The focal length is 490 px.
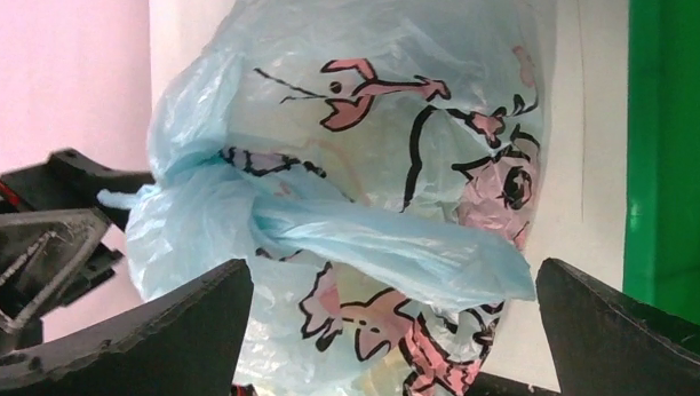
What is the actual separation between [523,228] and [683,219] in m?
0.094

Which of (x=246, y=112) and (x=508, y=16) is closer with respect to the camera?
(x=246, y=112)

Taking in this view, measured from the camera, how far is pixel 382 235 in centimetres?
17.1

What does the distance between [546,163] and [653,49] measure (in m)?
0.104

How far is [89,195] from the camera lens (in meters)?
0.367

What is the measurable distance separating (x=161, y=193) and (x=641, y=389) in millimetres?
196

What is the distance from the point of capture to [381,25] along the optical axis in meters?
0.222

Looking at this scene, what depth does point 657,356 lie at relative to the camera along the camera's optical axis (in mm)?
77

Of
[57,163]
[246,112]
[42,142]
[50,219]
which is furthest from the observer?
[42,142]

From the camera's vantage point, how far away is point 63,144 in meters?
0.758

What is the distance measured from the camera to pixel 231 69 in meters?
0.216

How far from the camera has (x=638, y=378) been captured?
0.083 meters

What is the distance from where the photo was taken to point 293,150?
0.225 m

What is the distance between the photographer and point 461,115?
241 millimetres

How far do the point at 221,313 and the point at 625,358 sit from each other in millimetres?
93

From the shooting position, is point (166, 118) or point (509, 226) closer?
point (166, 118)

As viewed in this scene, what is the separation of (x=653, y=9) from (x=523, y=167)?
4.12 inches

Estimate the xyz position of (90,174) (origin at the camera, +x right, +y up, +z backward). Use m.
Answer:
(-0.183, 0.016, -0.367)

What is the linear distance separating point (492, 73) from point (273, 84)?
108 millimetres

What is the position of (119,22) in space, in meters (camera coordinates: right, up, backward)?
(-0.357, 0.273, -0.809)

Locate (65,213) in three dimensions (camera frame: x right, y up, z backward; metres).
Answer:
(-0.155, -0.009, -0.284)

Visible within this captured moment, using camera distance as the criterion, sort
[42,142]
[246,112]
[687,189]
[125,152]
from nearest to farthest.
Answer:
[687,189] → [246,112] → [42,142] → [125,152]

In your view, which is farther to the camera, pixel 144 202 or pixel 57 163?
pixel 57 163
